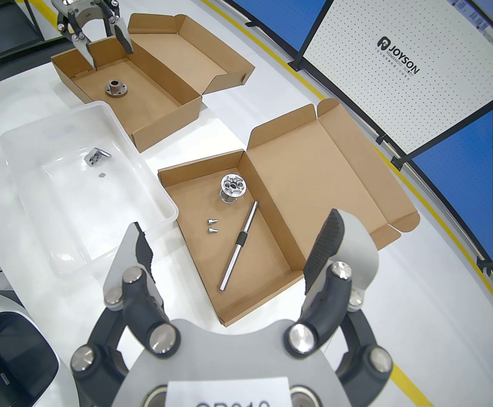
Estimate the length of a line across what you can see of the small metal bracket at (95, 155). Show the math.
True size ≈ 4.4 cm
Edges: (85, 161), (104, 151)
Size in pixels = sqrt((104 - 85)^2 + (161 - 151)^2) = 21 px
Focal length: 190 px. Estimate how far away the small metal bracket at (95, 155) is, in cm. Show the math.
Depth = focal length * true size / size in pixels = 190 * 4.4 / 21 = 39.8 cm
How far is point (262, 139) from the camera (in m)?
0.443
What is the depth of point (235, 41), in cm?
170.4
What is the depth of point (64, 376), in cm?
26.2
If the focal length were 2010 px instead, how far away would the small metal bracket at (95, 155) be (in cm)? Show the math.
Depth = focal length * true size / size in pixels = 2010 * 4.4 / 21 = 421.1 cm
